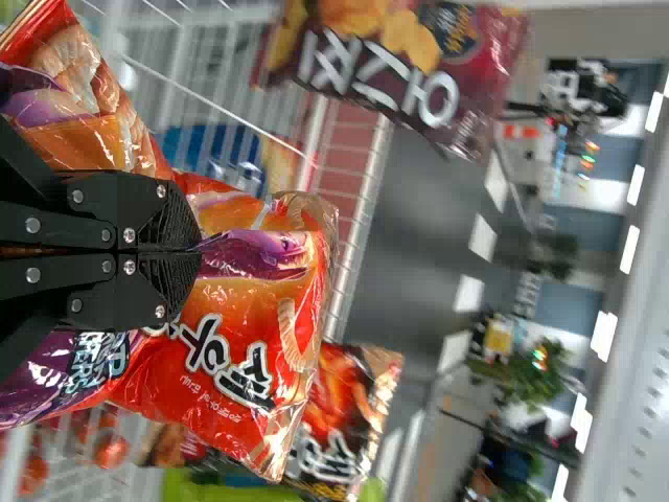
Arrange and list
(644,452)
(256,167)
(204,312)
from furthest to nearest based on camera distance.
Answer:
(256,167), (644,452), (204,312)

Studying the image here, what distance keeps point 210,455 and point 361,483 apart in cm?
14.8

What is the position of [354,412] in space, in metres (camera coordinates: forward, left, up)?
(0.398, -0.015, -0.159)

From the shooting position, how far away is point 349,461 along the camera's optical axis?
0.393 meters

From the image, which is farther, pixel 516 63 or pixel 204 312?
pixel 516 63

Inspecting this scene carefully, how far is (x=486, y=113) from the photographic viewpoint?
404mm

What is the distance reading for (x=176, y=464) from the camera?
1.175 feet

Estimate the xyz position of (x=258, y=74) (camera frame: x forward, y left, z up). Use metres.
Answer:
(0.413, 0.081, 0.175)

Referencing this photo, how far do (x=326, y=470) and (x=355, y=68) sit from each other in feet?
1.234

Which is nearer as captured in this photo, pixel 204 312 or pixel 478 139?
pixel 204 312

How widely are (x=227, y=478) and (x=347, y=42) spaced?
0.441 metres

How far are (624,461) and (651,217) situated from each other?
0.641 feet

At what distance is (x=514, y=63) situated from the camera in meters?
0.402

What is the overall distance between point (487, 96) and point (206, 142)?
0.302 meters

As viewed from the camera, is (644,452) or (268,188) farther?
(268,188)

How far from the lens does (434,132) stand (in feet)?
1.313

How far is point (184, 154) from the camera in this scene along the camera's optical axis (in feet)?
1.539

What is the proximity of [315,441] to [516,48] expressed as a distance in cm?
42.6

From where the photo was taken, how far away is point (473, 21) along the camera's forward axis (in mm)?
385

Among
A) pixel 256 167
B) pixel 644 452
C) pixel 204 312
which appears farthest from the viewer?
pixel 256 167

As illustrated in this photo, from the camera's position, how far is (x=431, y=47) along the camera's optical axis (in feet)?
1.244

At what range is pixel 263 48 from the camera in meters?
0.407

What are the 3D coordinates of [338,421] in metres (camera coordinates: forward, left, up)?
(0.393, 0.001, -0.166)
